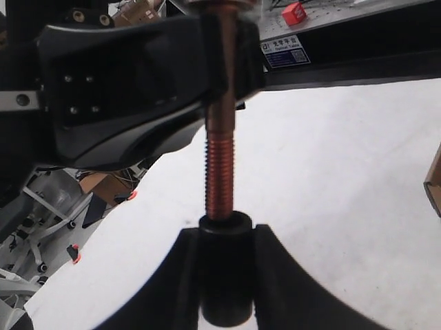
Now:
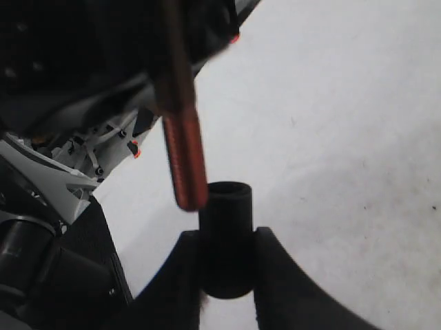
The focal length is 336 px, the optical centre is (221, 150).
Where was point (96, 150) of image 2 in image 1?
[40, 244]
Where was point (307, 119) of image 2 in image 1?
hidden
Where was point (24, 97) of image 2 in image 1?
moved
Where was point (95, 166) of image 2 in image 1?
[38, 262]
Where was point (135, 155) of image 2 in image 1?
[74, 260]
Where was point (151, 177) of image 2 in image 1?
[89, 285]
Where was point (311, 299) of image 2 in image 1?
on the gripper
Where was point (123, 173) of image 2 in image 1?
[60, 281]
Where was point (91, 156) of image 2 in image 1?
[35, 251]
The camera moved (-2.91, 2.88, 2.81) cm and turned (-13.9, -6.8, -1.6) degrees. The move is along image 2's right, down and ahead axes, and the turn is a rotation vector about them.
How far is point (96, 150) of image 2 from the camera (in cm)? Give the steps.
Same point in image 1: (40, 244)
Lens distortion: small
Without the rotation = (40, 244) rotated by (13.9, 6.8, 1.6) degrees = (93, 153)
Parallax in x = 93 − 96 = -3 px, too small to triangulate
Estimated depth ≈ 312.0 cm
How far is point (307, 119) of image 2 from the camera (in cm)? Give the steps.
Same point in image 1: hidden, so can't triangulate
Estimated depth ≈ 43.0 cm
